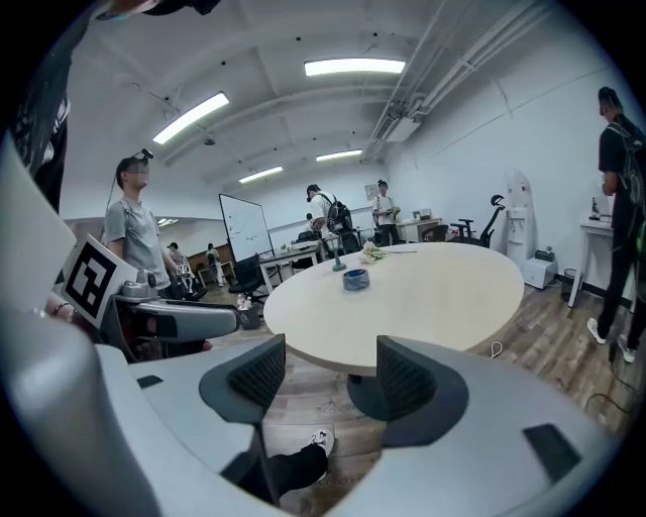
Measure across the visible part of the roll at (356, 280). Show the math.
True size ≈ 8.6 cm
Opposite edges: (342, 280), (368, 280)
Size in pixels = 368 - 342 = 26 px
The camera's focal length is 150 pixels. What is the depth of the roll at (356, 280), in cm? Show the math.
Depth = focal length · true size / size in pixels = 150 · 8.6 / 26 = 49.6 cm
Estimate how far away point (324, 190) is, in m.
4.973
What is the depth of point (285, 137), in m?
3.177
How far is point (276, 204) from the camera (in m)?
5.042
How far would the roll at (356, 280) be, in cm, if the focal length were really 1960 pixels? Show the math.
Depth = focal length · true size / size in pixels = 1960 · 8.6 / 26 = 648.3 cm
